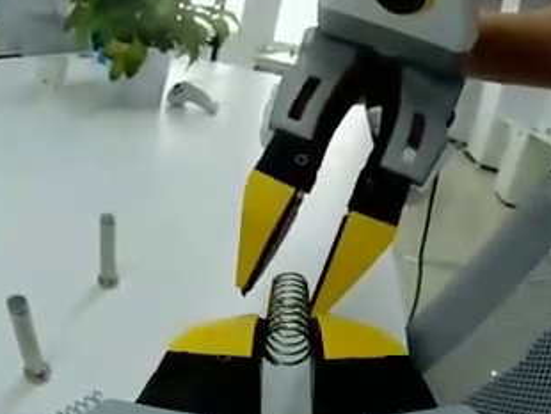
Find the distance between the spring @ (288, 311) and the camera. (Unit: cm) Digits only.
12.8
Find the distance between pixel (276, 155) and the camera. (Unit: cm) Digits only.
15.7
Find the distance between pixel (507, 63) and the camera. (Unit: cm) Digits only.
23.8
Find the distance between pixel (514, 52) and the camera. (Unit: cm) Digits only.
23.3
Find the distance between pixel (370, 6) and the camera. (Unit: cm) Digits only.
13.8
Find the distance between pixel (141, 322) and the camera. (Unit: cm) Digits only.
23.7
